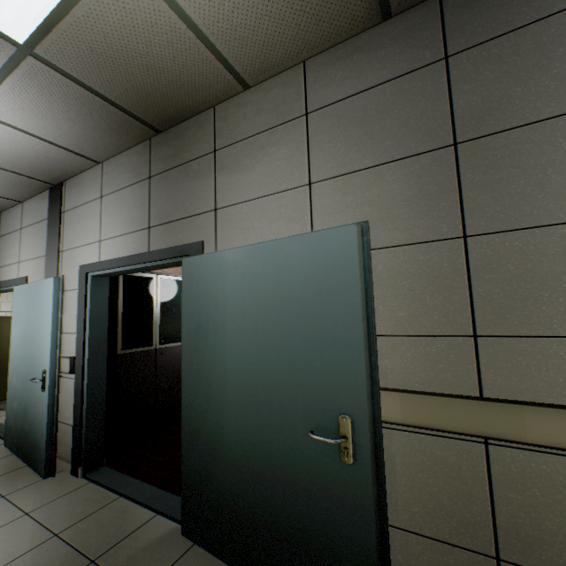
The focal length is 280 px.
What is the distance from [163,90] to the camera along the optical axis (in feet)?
6.98

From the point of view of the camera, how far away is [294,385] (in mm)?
1600

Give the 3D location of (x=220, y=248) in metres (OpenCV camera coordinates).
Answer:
(-0.48, -0.27, 2.19)

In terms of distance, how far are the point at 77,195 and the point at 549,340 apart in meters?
4.35

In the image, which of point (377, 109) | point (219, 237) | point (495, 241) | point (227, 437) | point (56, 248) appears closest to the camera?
point (495, 241)

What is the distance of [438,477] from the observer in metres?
1.39

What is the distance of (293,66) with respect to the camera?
1.97 m

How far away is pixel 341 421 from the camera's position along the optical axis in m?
1.42

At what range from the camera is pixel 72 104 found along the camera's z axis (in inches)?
88.2

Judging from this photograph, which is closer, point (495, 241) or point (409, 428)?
point (495, 241)

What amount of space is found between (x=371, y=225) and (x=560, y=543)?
1.61 meters

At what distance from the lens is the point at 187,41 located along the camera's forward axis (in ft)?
5.74

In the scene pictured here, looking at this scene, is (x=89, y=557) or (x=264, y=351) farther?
(x=89, y=557)

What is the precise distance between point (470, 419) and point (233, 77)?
8.36 feet

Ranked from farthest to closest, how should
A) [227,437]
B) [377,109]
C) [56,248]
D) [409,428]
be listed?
1. [56,248]
2. [227,437]
3. [377,109]
4. [409,428]

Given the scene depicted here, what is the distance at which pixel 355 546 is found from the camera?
1354mm

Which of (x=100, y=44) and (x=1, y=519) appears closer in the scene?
(x=100, y=44)

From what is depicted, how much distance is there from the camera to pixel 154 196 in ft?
8.63

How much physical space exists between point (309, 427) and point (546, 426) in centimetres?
103

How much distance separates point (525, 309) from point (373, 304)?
652 mm

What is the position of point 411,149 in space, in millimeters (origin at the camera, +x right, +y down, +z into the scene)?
(709, -738, 1559)

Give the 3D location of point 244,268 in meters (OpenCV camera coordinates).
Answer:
(-0.25, -0.10, 1.87)

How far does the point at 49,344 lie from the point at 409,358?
11.3 feet
